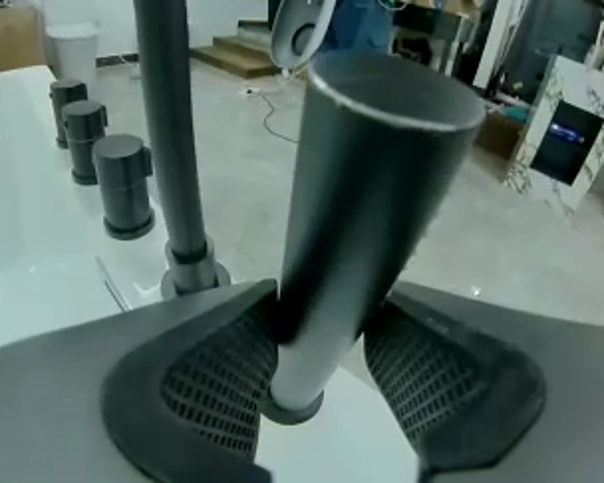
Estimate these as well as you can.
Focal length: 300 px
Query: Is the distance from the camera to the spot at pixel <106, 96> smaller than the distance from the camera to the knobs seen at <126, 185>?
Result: no
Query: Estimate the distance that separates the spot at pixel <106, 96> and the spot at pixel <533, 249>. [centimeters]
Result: about 267.0 cm
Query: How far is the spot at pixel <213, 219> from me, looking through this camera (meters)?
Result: about 1.111 m
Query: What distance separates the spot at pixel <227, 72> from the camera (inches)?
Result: about 92.2 in
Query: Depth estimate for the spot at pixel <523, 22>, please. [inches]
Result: about 57.7 in
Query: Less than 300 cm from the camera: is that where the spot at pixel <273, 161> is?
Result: yes
